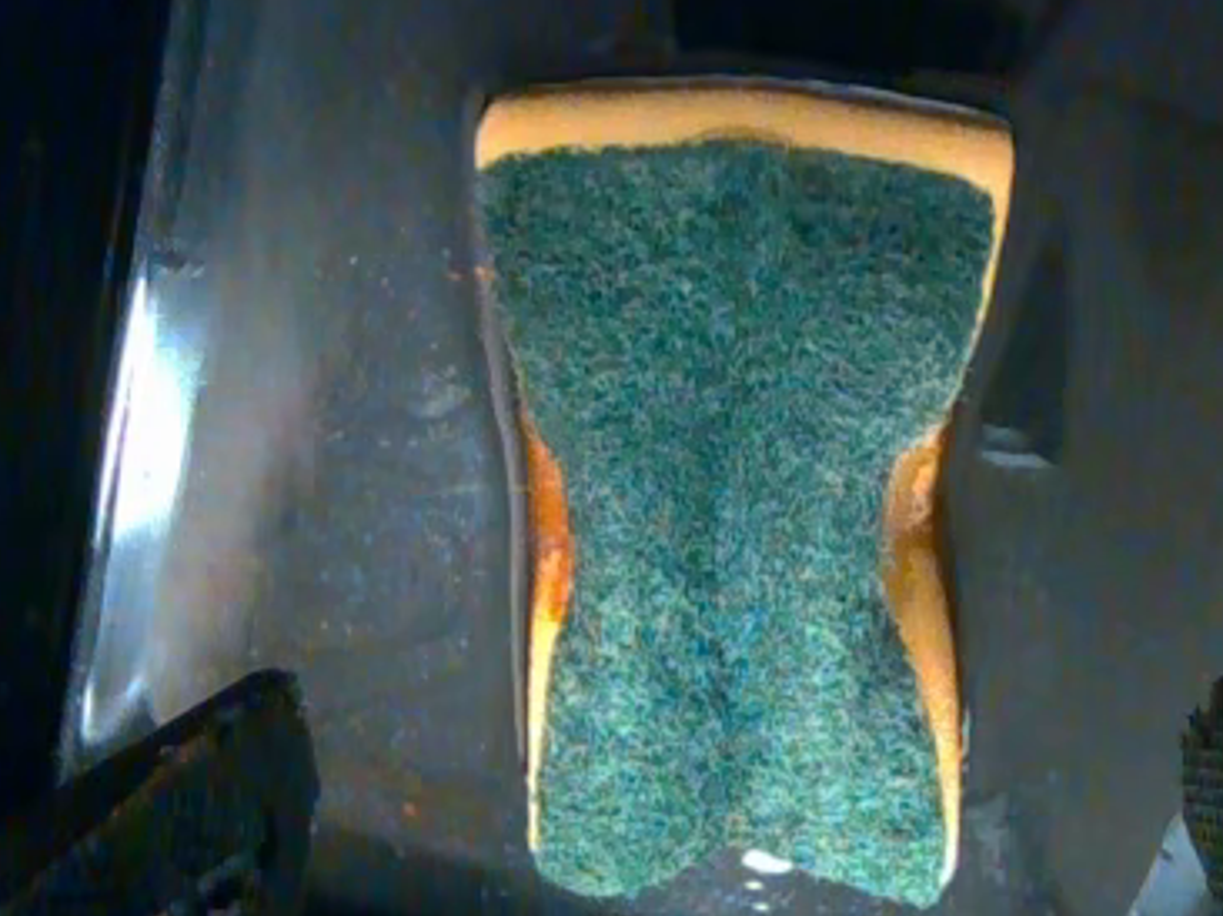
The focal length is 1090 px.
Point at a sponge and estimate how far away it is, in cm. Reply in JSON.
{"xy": [746, 229], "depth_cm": 10.7}
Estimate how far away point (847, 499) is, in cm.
11.7
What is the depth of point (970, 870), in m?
0.17
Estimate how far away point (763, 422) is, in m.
0.11
